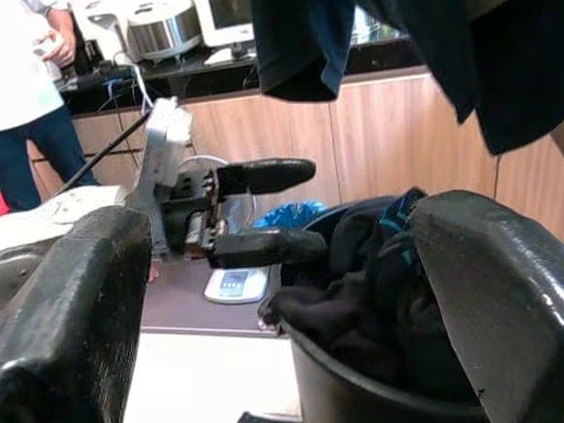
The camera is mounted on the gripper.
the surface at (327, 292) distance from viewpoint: 39.5 cm
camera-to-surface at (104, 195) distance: 29.6 cm
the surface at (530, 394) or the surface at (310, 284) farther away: The surface at (310, 284)
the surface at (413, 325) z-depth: 33.5 cm
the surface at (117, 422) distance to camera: 6.8 cm
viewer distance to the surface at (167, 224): 29.9 cm
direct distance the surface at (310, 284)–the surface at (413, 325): 13.0 cm
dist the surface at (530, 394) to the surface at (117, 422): 6.0 cm
